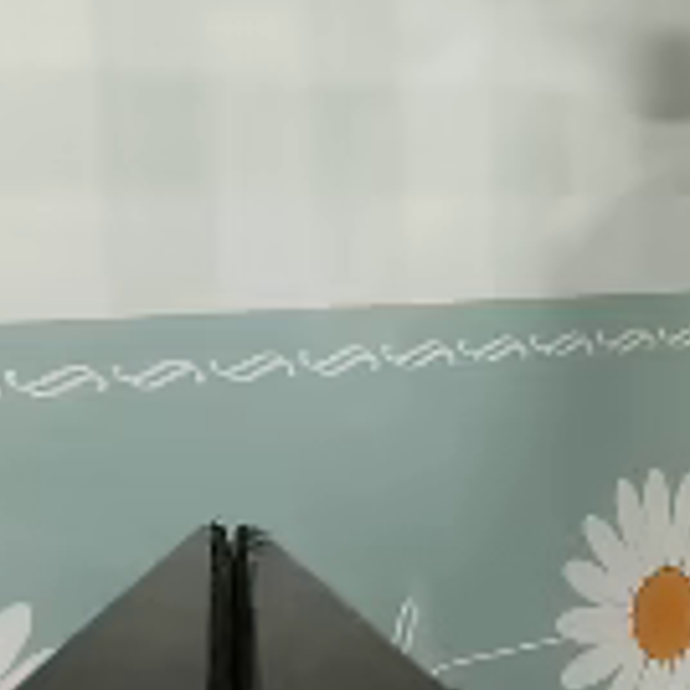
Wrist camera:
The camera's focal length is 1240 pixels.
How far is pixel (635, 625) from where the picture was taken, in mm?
About 507 millimeters
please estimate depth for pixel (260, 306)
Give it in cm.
About 41.4 centimeters
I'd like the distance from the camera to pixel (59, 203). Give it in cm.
About 37.6 centimeters
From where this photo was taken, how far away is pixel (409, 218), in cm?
About 44.9 centimeters
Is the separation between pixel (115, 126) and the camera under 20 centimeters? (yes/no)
No
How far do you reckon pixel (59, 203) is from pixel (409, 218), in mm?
About 132 millimeters
